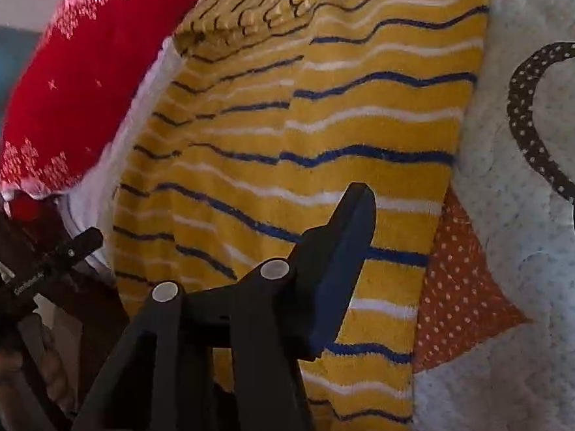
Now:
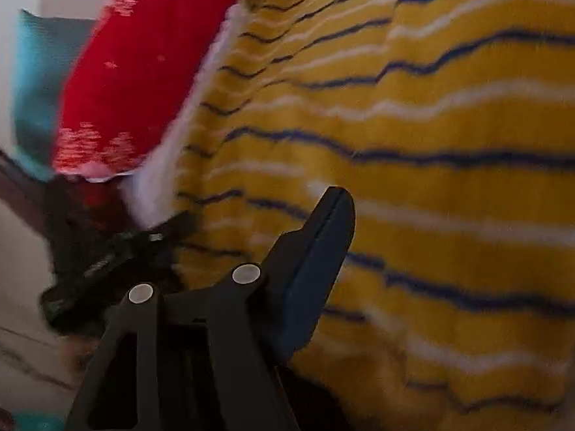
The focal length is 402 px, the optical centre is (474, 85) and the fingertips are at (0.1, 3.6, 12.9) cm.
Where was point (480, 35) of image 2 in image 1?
[347, 144]
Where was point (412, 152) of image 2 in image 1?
[295, 231]
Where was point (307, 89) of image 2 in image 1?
[223, 157]
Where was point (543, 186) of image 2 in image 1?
[382, 271]
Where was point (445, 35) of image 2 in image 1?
[324, 137]
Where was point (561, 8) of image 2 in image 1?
[408, 127]
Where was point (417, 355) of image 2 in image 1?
[307, 378]
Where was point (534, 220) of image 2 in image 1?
[375, 297]
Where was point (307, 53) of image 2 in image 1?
[225, 119]
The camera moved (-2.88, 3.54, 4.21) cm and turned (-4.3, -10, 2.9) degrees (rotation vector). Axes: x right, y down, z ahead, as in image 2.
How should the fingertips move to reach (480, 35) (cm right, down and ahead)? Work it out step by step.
In image 1: (347, 144)
Lens distortion: small
Corrected for the turn = (347, 144) rotated by (4.3, 10, -2.9) degrees = (424, 116)
Shift in y = 116 - 35 = 81 px
Pixels from centre = 116 - 85 = 31 px
Depth = (focal length * move down - pixels from centre * move ahead) / shift = (402 * 3.54 - 31 * 4.21) / 81 = (1423.08 - 130.51) / 81 = 1292.57 / 81 = 16.0 cm
Right of the camera = (x - centre x) * depth / focal length = (480 - 474) * 16.0 / 402 = 0.2 cm
Down from the camera = (y - centre y) * depth / focal length = (35 - 85) * 16.0 / 402 = -2.0 cm
Offset = (right, down, depth) - fingertips = (0.2, -2.0, 16.0) - (0.1, 3.6, 12.9) = (0.1, -5.6, 3.1) cm
Would closing now pinch that exact spot? no
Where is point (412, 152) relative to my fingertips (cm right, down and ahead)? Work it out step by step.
In image 1: (295, 231)
Lens distortion: too large to triangulate
Estimated depth: about 14.3 cm
Right of the camera: about -2.3 cm
Down from the camera: about 2.5 cm
Offset = (right, down, depth) - fingertips = (-2.3, 2.5, 14.3) - (0.1, 3.6, 12.9) = (-2.4, -1.1, 1.4) cm
Would closing now pinch that exact spot? no
